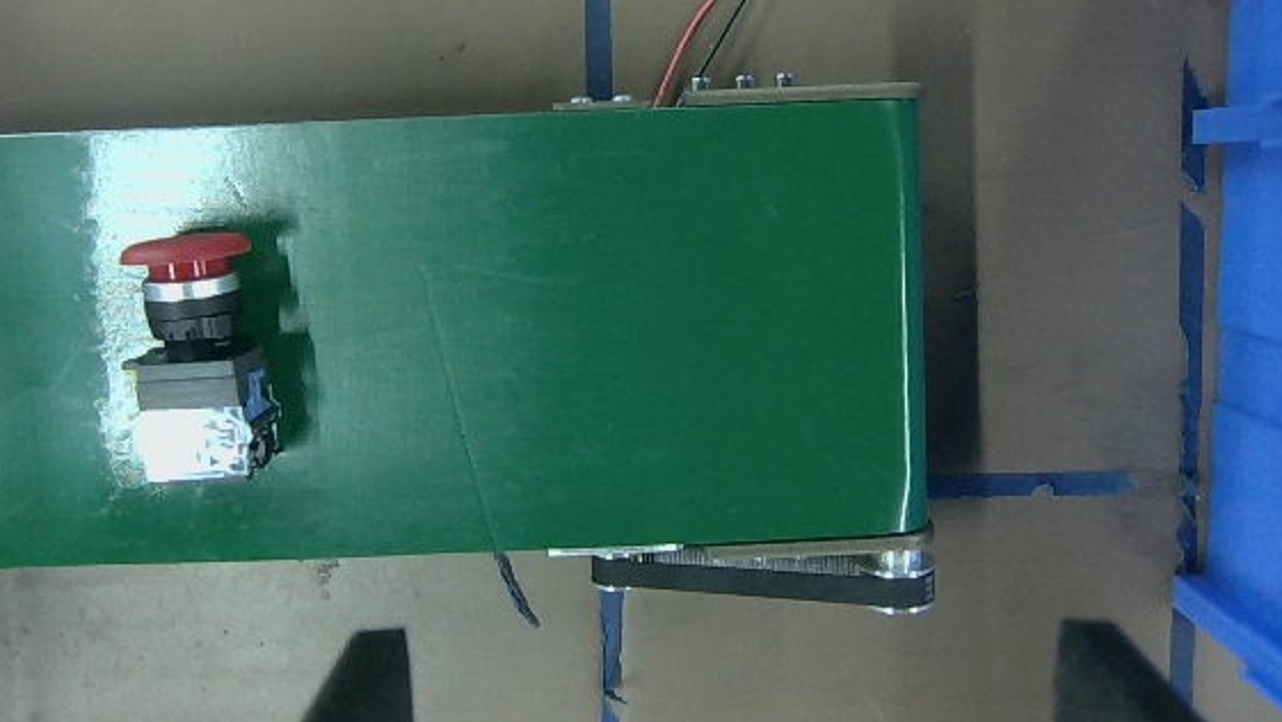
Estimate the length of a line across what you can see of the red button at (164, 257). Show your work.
Real size ≈ 3.7 cm
Edge pixels: (122, 257), (231, 257)
Size in pixels = 231 - 122 = 109 px
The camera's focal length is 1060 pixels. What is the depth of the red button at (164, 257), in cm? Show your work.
Distance from the camera = focal length × real size / size in pixels = 1060 × 3.7 / 109 = 36.0 cm
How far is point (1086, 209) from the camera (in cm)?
43.1
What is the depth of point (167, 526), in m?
0.37
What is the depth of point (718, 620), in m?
0.45
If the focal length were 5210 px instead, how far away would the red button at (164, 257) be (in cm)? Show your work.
Distance from the camera = focal length × real size / size in pixels = 5210 × 3.7 / 109 = 176.9 cm
